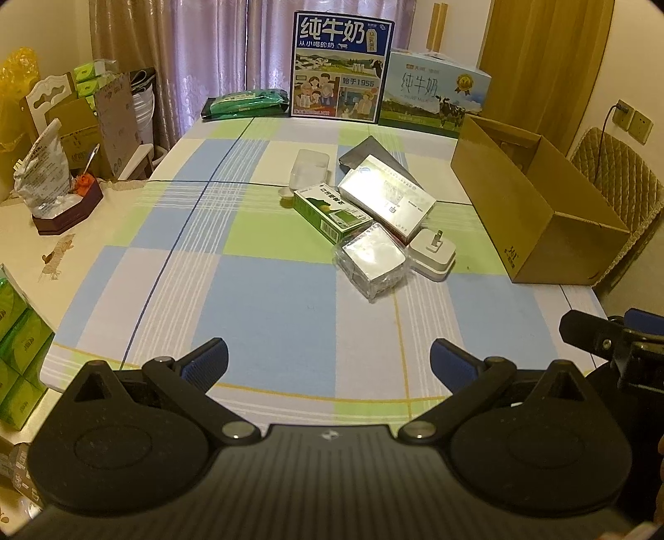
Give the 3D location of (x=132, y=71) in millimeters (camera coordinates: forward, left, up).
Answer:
(1162, 1066, 1043)

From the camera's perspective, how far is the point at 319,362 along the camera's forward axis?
300 millimetres

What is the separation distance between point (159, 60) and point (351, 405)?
71.21 inches

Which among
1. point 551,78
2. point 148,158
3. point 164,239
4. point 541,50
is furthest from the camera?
point 148,158

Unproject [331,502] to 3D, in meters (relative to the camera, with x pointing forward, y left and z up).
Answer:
(0.041, 0.000, -0.039)

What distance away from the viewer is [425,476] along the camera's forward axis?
0.046 meters

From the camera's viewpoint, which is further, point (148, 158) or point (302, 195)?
point (148, 158)

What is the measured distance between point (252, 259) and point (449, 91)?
2.112ft

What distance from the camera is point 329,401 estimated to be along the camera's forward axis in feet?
0.896

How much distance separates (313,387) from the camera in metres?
0.282

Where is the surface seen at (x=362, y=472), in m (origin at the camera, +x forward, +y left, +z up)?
(0.048, -0.006, -0.038)

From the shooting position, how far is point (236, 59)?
1311 mm

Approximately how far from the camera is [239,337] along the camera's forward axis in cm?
30.9

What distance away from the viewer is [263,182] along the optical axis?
509 mm

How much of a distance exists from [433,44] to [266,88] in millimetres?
923

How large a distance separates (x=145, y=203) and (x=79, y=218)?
0.622m

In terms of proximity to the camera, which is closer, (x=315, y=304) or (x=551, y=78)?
(x=315, y=304)

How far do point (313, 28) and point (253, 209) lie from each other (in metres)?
0.465

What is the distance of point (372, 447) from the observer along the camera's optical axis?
2.15 inches

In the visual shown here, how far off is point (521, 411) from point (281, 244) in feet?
1.242

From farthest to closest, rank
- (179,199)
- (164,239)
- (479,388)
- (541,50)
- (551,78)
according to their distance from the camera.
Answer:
(551,78)
(541,50)
(179,199)
(164,239)
(479,388)

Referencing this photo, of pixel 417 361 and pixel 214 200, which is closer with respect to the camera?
pixel 417 361

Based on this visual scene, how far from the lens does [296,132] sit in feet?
2.156
